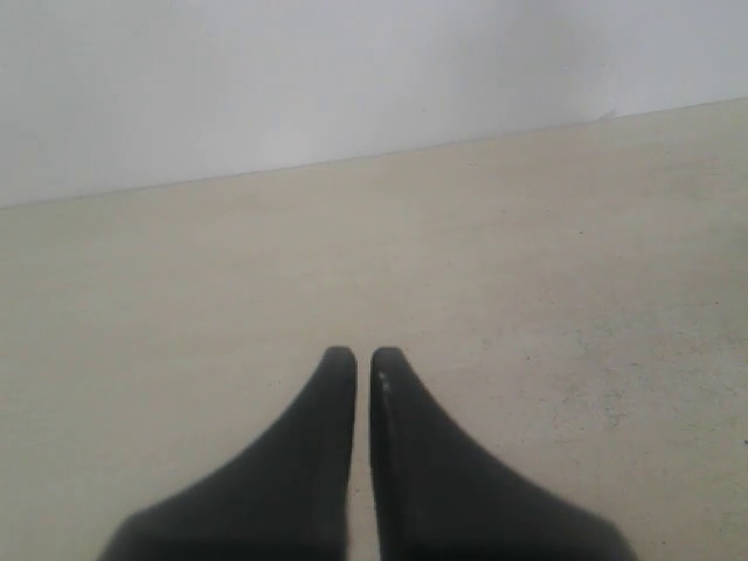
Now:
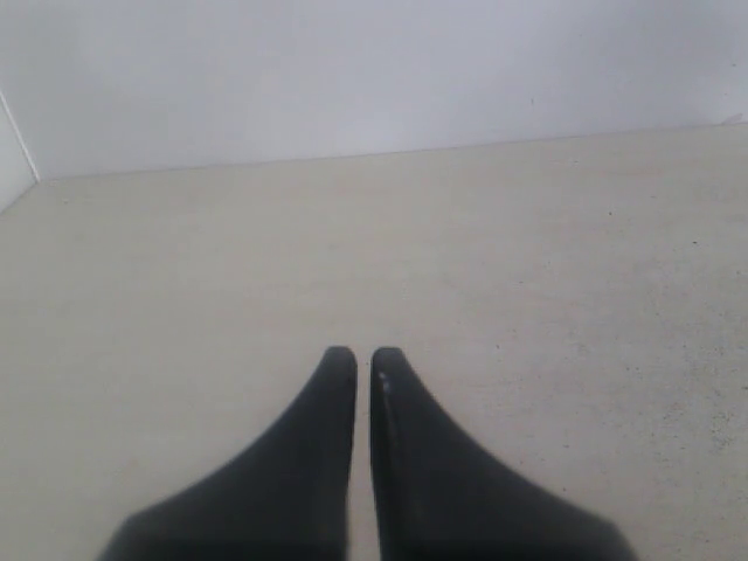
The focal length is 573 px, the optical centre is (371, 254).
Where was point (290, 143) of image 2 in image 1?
[188, 164]
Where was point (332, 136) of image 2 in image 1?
[232, 154]
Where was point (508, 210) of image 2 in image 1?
[411, 216]
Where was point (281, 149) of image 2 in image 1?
[178, 170]
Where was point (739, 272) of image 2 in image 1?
[620, 257]
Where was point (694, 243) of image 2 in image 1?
[580, 233]
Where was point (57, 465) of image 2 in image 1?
out of view
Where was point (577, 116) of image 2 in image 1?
[470, 121]
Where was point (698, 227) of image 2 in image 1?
[583, 218]
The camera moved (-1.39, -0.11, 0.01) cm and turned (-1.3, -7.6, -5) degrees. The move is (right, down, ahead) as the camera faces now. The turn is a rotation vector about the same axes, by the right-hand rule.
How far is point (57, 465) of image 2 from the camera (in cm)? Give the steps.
Same point in image 1: out of view, so can't triangulate
Depth by eye ≈ 34.1 cm
